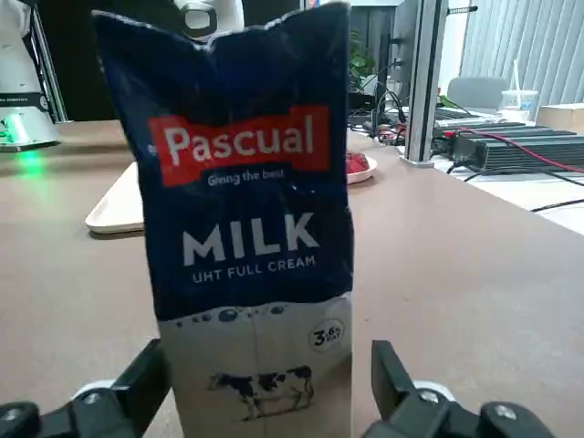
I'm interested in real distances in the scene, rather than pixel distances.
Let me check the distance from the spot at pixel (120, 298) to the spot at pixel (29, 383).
9.5 centimetres
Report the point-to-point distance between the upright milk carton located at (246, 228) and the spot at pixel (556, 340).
26.1 centimetres
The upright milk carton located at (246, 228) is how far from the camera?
11.2 centimetres
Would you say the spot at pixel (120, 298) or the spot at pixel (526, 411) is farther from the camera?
The spot at pixel (120, 298)
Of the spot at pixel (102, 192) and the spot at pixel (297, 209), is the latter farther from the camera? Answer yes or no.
No
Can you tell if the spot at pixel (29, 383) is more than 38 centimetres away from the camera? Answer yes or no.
No
